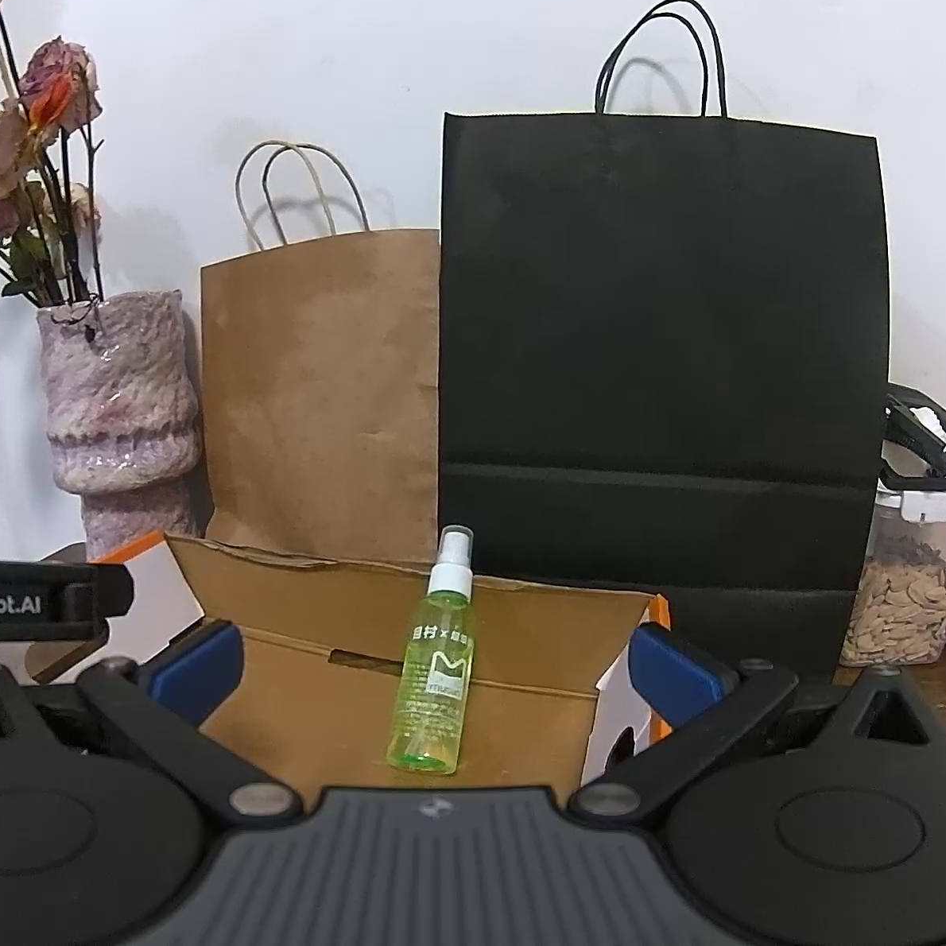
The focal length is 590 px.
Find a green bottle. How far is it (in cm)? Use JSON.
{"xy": [425, 718], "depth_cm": 25.3}
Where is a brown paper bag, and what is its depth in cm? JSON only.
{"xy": [319, 334], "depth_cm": 38.2}
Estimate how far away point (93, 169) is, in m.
0.46
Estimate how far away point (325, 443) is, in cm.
38.8
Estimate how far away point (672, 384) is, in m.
0.29
